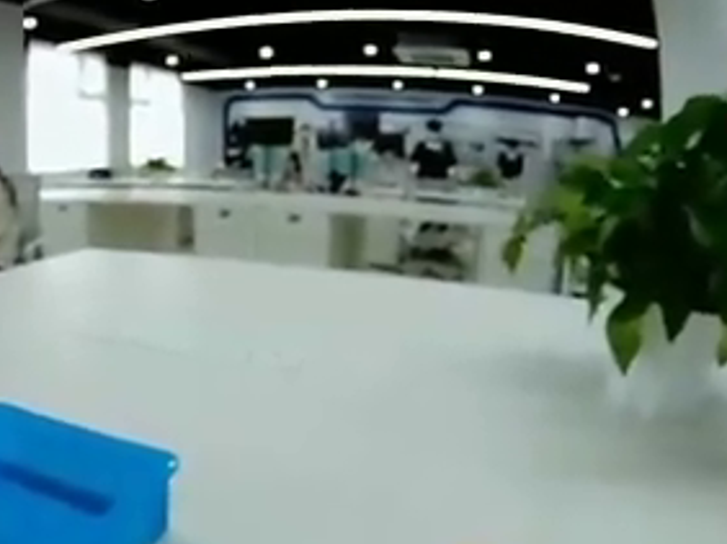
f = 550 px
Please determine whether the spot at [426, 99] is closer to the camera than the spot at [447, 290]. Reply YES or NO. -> NO
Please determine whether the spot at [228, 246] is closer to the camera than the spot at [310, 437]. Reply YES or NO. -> NO
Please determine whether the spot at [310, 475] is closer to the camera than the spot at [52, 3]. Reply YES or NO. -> YES
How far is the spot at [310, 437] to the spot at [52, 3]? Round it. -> 17 ft
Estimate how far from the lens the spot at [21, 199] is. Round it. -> 8 ft
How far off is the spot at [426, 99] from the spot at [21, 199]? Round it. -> 14 ft
